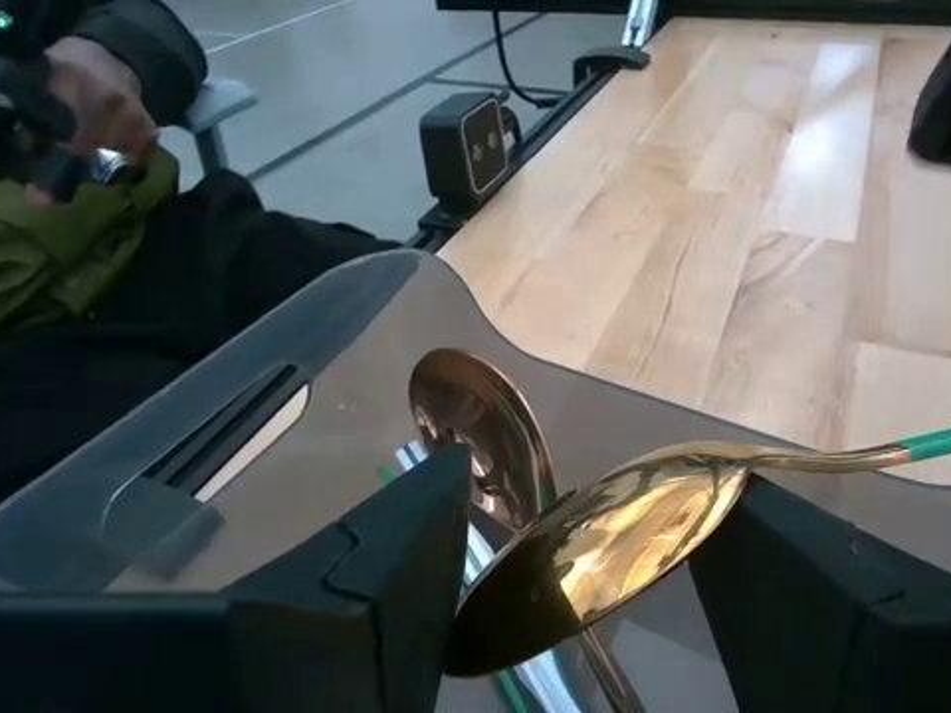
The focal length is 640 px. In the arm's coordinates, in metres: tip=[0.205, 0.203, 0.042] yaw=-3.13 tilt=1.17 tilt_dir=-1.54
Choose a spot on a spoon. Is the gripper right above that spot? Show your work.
Spoon: pixel (640, 515)
Where the gripper would land: (580, 640)
Gap right in the image ≈ 0.007 m
Gap up in the image ≈ -0.015 m (as if seen from straight overhead; perspective puts the point's pixel above the landing spot)
Image right, in the arm's axes = (cos(yaw), sin(yaw)) = (cos(-3.13), sin(-3.13)) = (-1.000, -0.012)
Image up, in the arm's axes = (-sin(yaw), cos(yaw)) = (0.012, -1.000)
Move = gap right × image right + gap up × image up = 0.007 × (-1.000, -0.012) + (-0.015) × (0.012, -1.000) = (-0.007, 0.015) m
New position = tip + move = (0.205, 0.203) + (-0.007, 0.015) = (0.198, 0.218) m
Length of the move = √((-0.007)² + 0.015²) = 0.017 m
Lined up (within 0.02 m)? 0.017 < 0.02, so yes
